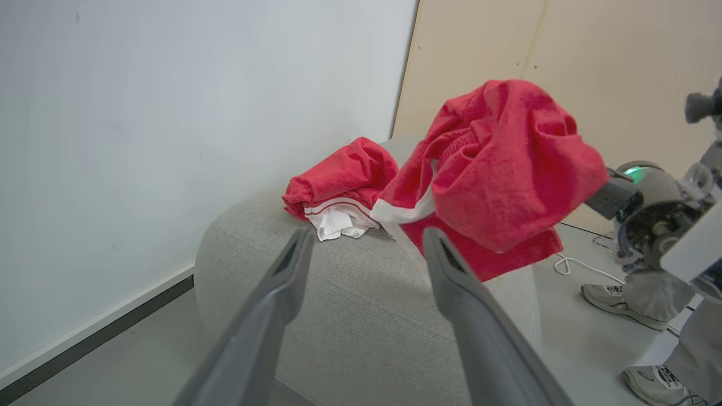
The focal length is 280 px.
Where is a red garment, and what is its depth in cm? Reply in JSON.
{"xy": [344, 182], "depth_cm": 40.0}
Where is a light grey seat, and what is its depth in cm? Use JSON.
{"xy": [369, 353], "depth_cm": 33.5}
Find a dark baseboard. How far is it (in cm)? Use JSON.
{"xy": [166, 296], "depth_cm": 62.6}
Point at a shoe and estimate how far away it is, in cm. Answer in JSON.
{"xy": [605, 296], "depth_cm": 81.9}
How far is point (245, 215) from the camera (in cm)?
45.9
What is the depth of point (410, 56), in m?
1.353
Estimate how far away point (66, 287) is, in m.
0.443
